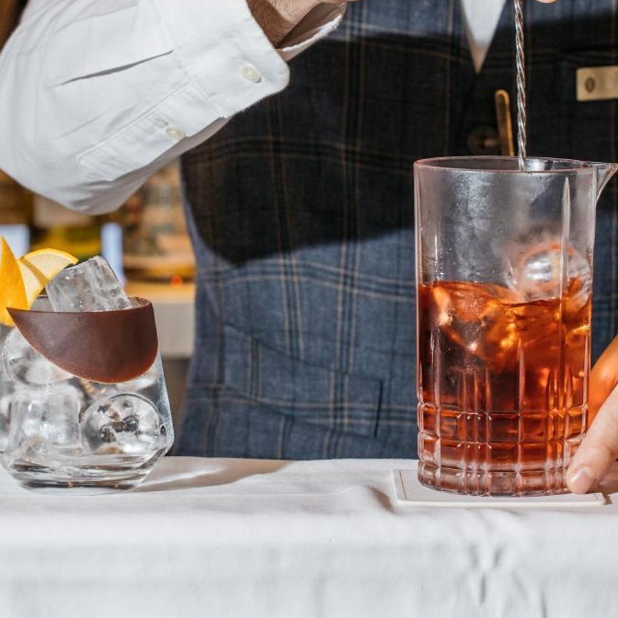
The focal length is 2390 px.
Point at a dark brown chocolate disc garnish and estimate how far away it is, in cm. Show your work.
Position in the image: (94, 341)
Edge pixels: (14, 325), (156, 346)
Apparent span = sqrt((156 - 14)**2 + (346 - 325)**2) = 144 px
Actual span ~ 6.5 cm
Distance = focal length * actual span / apparent span = 2390 * 6.5 / 144 = 107.9 cm
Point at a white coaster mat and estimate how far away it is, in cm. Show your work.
Position in the image: (448, 498)
Edge pixels: (399, 490), (603, 503)
Apparent span = sqrt((603 - 399)**2 + (503 - 490)**2) = 204 px
Actual span ~ 9.5 cm
Distance = focal length * actual span / apparent span = 2390 * 9.5 / 204 = 111.3 cm
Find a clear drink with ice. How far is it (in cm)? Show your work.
Position in the image: (503, 319)
Edge pixels: (492, 492), (512, 158)
Apparent span = sqrt((512 - 492)**2 + (492 - 158)**2) = 335 px
Actual span ~ 15.3 cm
Distance = focal length * actual span / apparent span = 2390 * 15.3 / 335 = 109.2 cm
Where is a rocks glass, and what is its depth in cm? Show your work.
Position in the image: (78, 399)
Edge pixels: (59, 490), (96, 310)
Apparent span = sqrt((96 - 59)**2 + (490 - 310)**2) = 184 px
Actual span ~ 8.4 cm
Distance = focal length * actual span / apparent span = 2390 * 8.4 / 184 = 109.1 cm
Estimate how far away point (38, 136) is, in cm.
147.6
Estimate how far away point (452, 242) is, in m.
1.085
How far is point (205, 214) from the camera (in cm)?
165.0
